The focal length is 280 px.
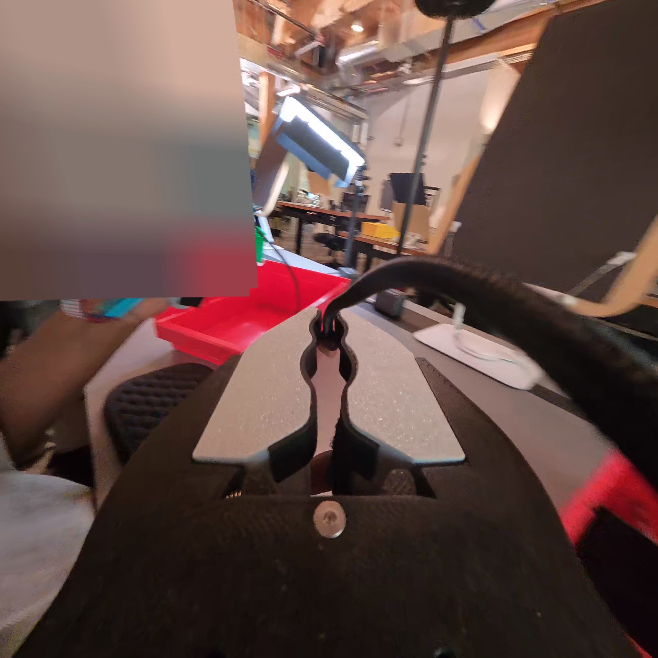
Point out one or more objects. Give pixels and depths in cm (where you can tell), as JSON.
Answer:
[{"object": "grey table", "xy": [498, 402], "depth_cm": 43.1}, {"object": "black cable", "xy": [498, 295]}, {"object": "red tray", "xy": [256, 313], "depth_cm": 60.1}, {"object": "black panel", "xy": [569, 160], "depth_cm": 43.9}]

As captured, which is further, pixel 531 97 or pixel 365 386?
pixel 531 97

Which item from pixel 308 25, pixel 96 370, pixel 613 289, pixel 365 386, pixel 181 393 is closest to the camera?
pixel 365 386

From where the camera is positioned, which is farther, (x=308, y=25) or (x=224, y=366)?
(x=308, y=25)

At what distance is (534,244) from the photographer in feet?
1.516

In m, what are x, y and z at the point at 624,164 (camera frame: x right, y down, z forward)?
(0.423, -0.235, 0.394)

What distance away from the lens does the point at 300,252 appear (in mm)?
3660

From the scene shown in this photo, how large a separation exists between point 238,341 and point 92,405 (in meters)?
0.214

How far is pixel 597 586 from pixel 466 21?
4090mm

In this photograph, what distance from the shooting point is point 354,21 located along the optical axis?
3893 mm

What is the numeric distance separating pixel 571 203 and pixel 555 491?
1.372 feet

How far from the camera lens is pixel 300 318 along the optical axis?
4.56 inches

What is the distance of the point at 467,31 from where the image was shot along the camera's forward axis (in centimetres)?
275.0

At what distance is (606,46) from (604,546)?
670mm

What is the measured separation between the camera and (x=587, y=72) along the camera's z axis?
43.6 cm

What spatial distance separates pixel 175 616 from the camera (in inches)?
1.55

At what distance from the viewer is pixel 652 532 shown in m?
0.261

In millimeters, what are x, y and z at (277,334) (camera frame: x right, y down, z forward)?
(-20, 2, 106)
